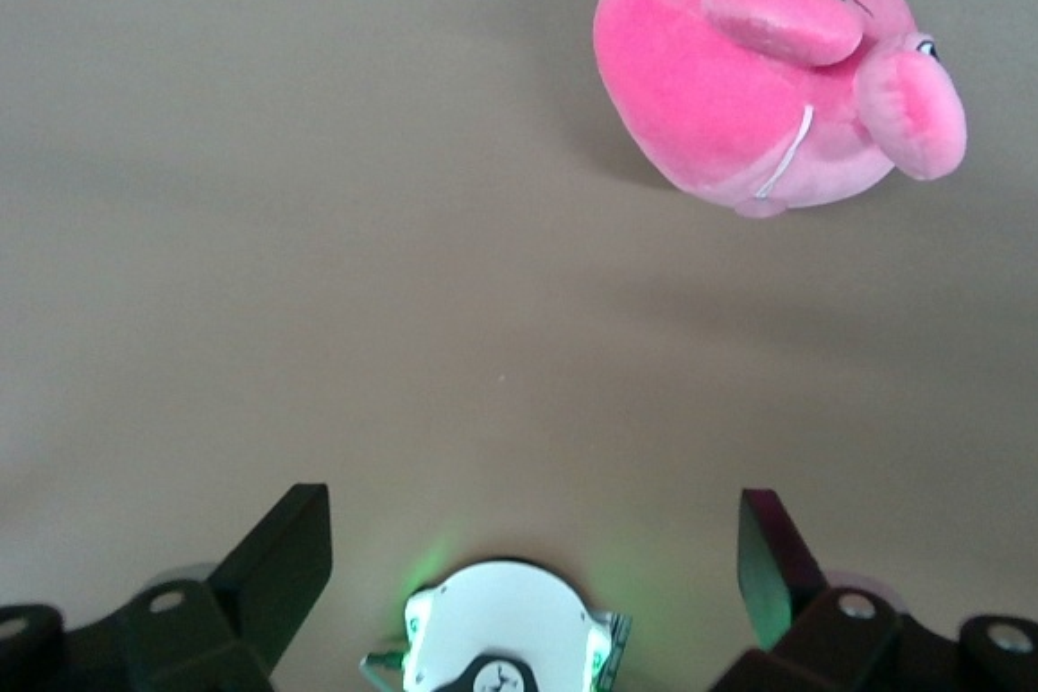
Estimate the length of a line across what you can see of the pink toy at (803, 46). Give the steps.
Real span ≈ 15.5 cm
Endpoints: (608, 91), (912, 22)
Span in the image = √((912 - 608)² + (91 - 22)²) = 312 px
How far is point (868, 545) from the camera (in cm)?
56.2
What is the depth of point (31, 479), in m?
0.60
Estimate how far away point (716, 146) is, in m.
0.34
